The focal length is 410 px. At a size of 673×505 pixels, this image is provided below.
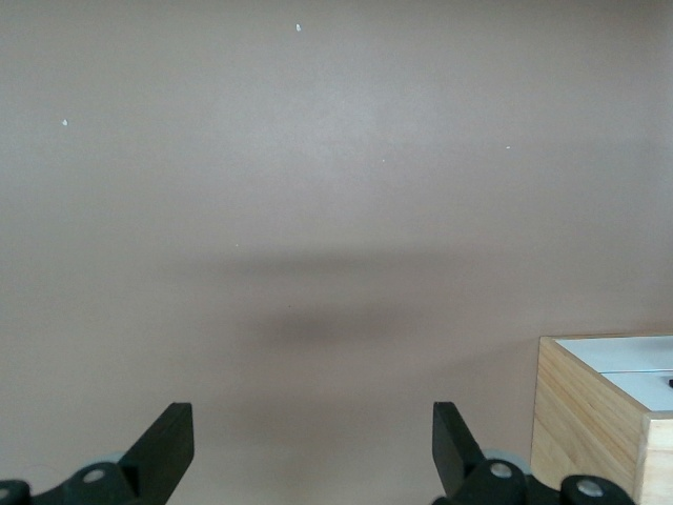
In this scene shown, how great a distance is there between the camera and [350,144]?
20.16 inches

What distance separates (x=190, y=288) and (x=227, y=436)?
224 millimetres

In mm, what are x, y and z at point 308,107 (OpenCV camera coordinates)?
(-38, -184, 502)

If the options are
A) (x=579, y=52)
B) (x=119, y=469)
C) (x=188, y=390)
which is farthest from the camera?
(x=188, y=390)

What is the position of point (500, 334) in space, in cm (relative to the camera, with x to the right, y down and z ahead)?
(22.4, 10.7, 56.7)

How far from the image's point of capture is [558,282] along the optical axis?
554 millimetres

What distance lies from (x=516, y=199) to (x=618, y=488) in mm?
483

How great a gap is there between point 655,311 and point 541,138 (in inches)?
11.84

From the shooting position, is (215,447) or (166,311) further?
(215,447)

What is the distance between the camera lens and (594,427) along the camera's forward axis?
0.46m

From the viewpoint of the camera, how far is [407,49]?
0.49 metres

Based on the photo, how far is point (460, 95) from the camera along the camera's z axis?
50.3cm

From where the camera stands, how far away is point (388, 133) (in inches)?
20.09

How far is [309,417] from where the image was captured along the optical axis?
58.4 cm

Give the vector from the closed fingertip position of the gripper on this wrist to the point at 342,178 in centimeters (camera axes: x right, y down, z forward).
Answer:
(1.3, -16.3, 35.6)

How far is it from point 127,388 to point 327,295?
0.31 meters

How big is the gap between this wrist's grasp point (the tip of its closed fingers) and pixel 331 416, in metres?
0.45

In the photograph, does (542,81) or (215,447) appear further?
(215,447)

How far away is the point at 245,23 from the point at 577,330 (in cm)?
59.6

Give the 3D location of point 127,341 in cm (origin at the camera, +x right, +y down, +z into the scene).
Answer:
(-29.2, 11.6, 55.7)

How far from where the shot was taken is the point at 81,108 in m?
0.50

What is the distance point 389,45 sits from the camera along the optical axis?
19.31 inches

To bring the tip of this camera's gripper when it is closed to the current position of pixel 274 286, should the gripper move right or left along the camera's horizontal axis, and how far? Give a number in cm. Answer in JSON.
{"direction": "left", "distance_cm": 7.6}

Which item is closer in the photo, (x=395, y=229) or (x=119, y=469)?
(x=119, y=469)

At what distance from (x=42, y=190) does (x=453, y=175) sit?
52.6 cm

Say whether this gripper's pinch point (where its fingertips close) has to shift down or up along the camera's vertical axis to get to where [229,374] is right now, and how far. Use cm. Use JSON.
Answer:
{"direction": "down", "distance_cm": 10.1}

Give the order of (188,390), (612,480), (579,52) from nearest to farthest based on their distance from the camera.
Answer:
(612,480) → (579,52) → (188,390)
